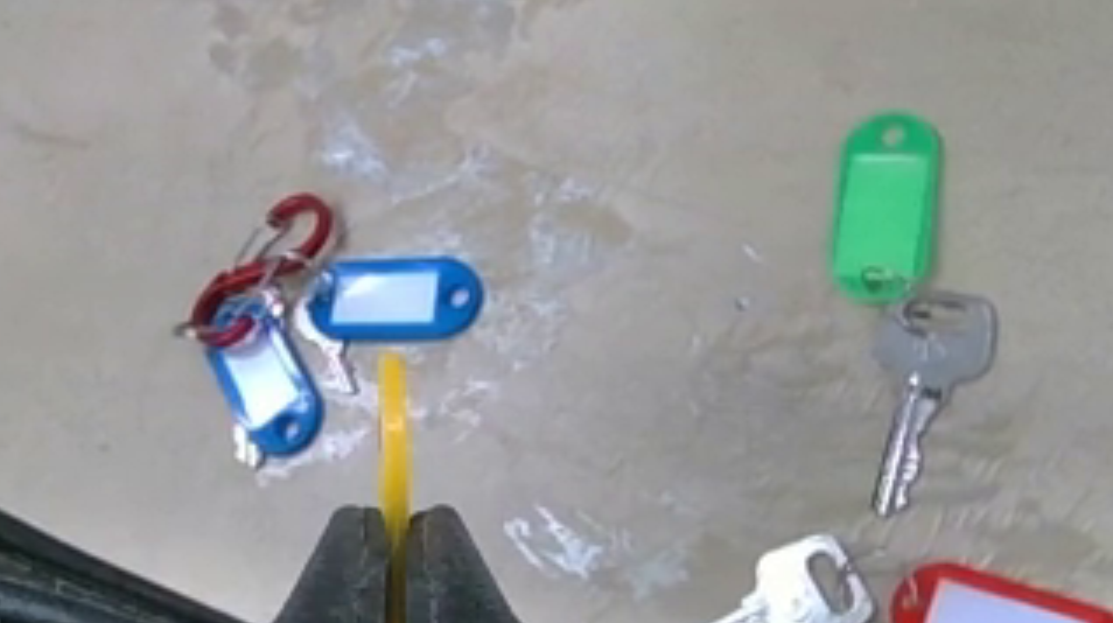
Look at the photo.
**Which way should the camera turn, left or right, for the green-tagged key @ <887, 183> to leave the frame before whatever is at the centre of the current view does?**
Left

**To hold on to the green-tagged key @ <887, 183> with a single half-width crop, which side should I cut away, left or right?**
Left

